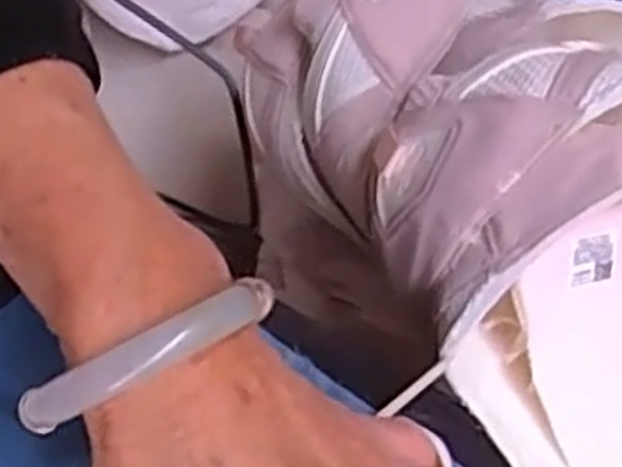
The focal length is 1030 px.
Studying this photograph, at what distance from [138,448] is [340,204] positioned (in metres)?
0.28

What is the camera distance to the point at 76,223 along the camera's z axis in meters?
0.23

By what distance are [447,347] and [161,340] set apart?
0.18m

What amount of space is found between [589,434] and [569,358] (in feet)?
0.12

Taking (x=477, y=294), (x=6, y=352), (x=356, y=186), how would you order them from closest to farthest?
(x=6, y=352) → (x=477, y=294) → (x=356, y=186)

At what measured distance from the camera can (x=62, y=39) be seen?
0.822ft

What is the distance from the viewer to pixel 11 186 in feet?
0.78

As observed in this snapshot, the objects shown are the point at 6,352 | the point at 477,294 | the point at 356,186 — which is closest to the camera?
the point at 6,352

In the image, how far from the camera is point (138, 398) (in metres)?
0.23

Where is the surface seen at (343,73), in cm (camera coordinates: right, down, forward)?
(1.5, -7.4, 47.8)

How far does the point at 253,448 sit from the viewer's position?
0.23 metres

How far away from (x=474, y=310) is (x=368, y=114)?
0.381 feet

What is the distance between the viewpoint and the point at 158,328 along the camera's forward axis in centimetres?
22.9

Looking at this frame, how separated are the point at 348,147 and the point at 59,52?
232mm

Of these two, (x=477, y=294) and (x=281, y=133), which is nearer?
(x=477, y=294)

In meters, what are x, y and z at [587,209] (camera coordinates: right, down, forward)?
(0.102, -0.009, 0.386)

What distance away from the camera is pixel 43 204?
0.764ft

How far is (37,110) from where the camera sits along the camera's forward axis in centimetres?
23.8

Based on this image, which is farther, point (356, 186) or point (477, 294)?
point (356, 186)

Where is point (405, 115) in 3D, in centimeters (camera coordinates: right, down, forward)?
(4.0, -5.0, 44.4)

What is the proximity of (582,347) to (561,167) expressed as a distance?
4.07 inches

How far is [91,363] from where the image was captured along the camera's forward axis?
0.23 metres
